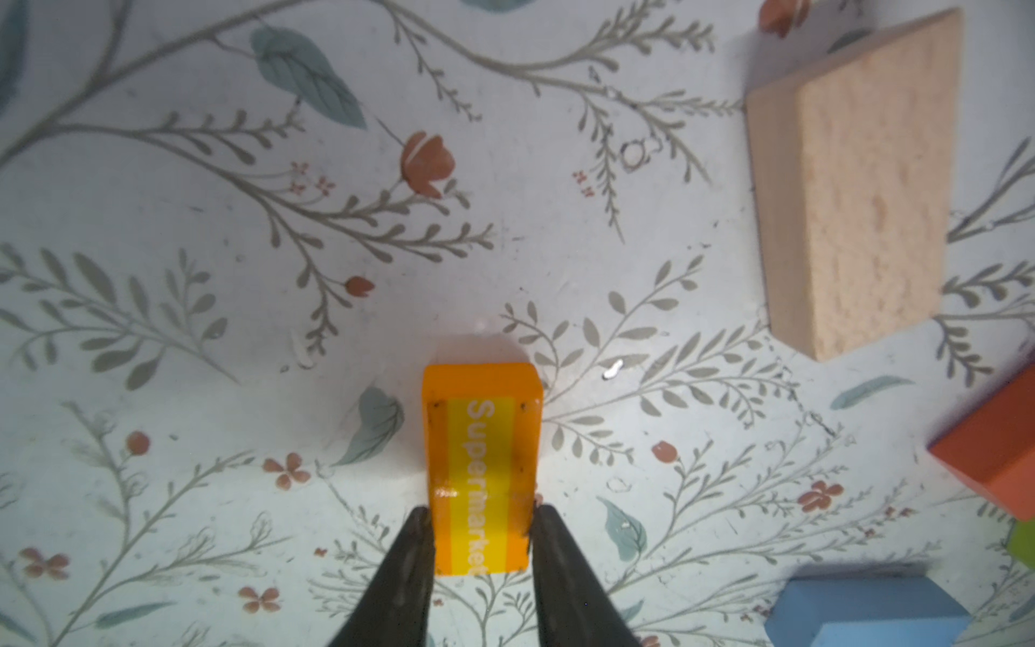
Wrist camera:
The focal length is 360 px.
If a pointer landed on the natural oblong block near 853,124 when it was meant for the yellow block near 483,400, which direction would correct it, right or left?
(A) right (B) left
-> (B)
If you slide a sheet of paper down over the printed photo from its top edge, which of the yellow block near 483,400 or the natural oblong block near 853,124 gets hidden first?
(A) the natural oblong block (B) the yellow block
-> (A)
